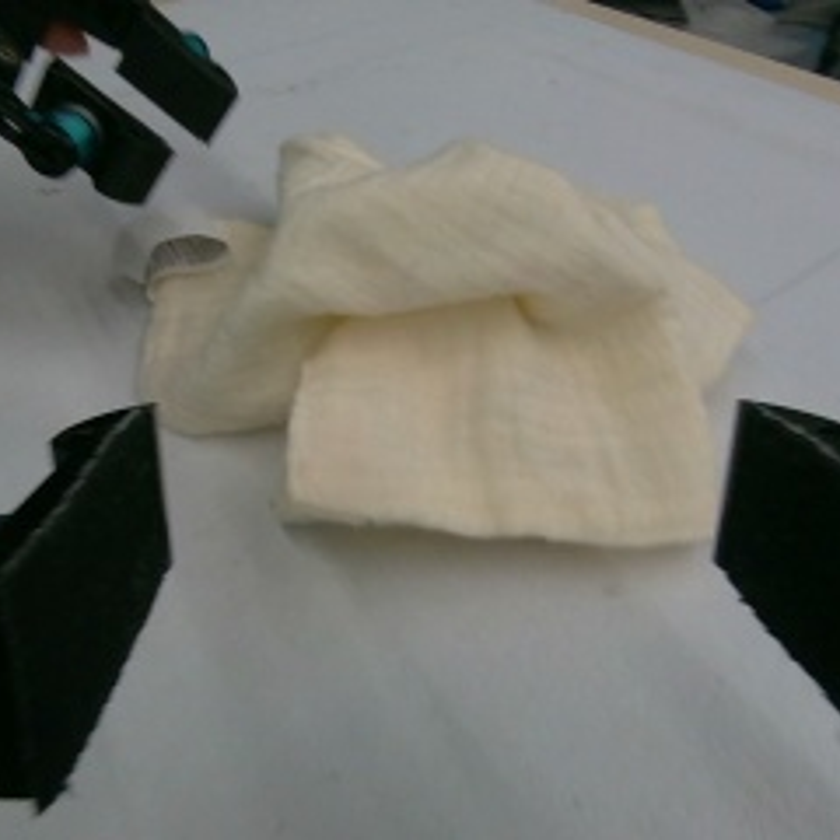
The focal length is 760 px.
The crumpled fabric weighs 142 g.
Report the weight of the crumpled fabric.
The crumpled fabric weighs 142 g.
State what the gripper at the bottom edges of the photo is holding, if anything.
The gripper isn't holding anything; its black jaws are open.
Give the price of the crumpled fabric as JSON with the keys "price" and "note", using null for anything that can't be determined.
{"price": null, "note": "The price can't be told from the photo."}
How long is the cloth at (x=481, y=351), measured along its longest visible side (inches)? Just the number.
7.4
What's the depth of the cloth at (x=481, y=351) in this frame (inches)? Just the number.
8.0
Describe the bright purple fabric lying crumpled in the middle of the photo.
The crumpled fabric in the middle is cream or pale yellow, not purple.
